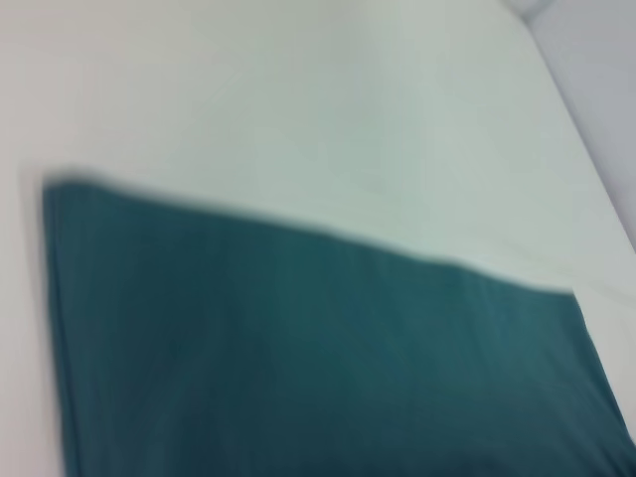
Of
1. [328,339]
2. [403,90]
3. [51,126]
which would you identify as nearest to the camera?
[51,126]

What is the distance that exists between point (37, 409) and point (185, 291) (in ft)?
0.287

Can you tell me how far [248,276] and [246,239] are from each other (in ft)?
0.082

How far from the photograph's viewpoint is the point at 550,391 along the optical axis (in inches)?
19.90

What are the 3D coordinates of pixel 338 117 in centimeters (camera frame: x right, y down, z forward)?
(2.2, -10.1, 49.1)

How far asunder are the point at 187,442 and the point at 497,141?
57.7 cm

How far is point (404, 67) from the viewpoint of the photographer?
25.20 inches

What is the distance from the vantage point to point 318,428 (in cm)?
31.3

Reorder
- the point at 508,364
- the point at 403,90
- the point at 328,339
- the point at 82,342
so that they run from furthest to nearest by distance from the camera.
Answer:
the point at 403,90 → the point at 508,364 → the point at 328,339 → the point at 82,342

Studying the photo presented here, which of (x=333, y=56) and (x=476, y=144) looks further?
(x=476, y=144)

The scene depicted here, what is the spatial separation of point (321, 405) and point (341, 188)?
0.581 ft

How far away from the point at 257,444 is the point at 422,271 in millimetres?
223

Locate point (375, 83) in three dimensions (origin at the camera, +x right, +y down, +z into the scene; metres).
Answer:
(0.060, -0.149, 0.570)

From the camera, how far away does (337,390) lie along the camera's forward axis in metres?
0.336

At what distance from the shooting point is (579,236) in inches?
30.07

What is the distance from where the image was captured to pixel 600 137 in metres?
0.988

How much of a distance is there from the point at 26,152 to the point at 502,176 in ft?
1.732

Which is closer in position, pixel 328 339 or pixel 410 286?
pixel 328 339

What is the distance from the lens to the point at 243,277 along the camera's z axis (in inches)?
13.00

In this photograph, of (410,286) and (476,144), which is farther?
(476,144)

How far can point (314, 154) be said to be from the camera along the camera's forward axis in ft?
1.445

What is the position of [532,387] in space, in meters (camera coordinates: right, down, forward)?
(0.176, 0.116, 0.487)

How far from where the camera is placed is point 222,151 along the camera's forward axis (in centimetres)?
37.2
